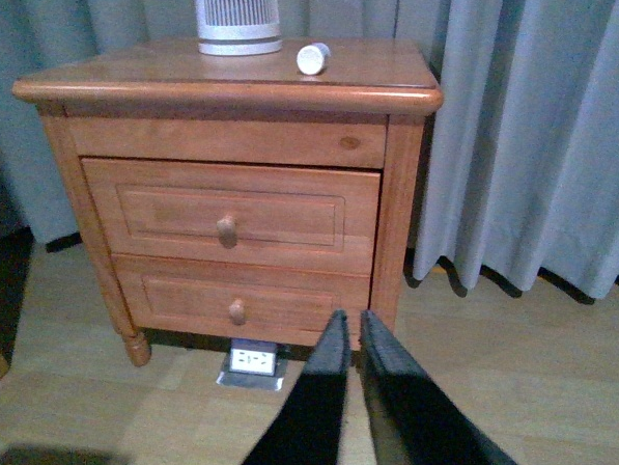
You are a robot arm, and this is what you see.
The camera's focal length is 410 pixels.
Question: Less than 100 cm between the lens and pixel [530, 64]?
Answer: Yes.

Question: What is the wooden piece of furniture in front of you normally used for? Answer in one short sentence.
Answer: It is used for storing things in its drawers.

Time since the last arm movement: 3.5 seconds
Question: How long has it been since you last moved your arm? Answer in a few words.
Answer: 3.5 seconds

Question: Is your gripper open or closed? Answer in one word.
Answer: Closed

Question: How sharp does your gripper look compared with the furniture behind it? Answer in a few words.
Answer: Blurry, while the furniture is clearer

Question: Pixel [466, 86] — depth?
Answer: Approximately 74 cm.

